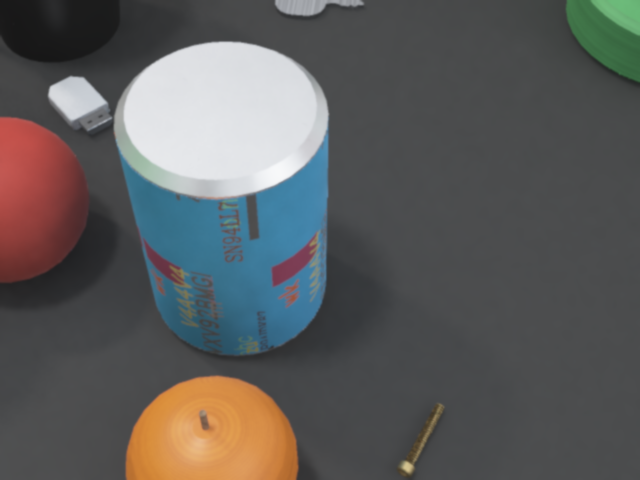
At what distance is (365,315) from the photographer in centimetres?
40.3

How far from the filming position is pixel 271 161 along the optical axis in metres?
0.31

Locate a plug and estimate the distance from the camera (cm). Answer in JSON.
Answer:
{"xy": [80, 105], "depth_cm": 46.7}

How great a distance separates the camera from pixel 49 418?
37.4 cm

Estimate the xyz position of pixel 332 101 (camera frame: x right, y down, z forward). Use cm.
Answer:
(0.6, -7.0, 48.0)

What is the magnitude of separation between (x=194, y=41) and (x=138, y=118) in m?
0.20

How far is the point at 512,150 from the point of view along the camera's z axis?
461mm

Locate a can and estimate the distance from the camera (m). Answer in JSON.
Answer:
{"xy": [229, 192], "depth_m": 0.305}

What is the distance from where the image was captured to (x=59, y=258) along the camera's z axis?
0.40 metres

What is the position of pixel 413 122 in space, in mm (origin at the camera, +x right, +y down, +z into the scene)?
(47, -59, 472)

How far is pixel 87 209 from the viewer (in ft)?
1.32

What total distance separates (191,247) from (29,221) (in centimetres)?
8.2

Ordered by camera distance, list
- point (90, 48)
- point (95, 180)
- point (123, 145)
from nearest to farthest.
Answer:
point (123, 145), point (95, 180), point (90, 48)

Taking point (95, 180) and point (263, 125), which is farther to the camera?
point (95, 180)

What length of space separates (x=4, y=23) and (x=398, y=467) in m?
0.30

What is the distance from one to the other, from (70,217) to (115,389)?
0.237ft

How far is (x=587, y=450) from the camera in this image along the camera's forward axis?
1.203ft

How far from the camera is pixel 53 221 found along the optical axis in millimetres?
379

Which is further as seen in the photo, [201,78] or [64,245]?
[64,245]
